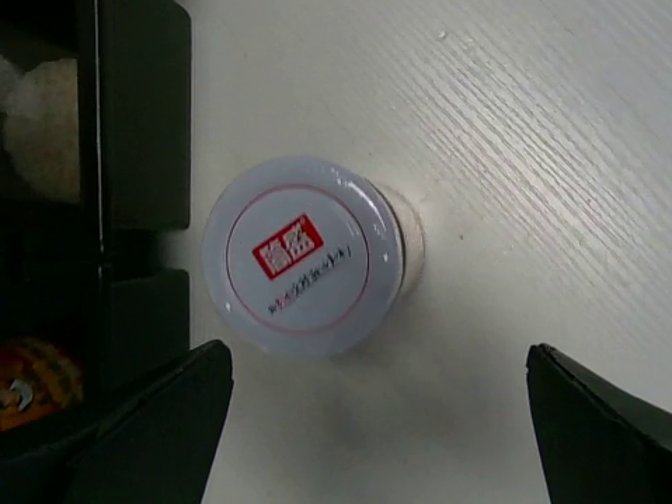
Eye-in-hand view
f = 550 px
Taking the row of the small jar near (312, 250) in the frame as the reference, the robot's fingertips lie below it.
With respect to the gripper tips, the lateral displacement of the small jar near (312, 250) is 2.0 cm left.
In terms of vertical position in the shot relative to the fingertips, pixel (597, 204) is further up.
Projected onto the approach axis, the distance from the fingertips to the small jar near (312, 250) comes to 3.1 cm.
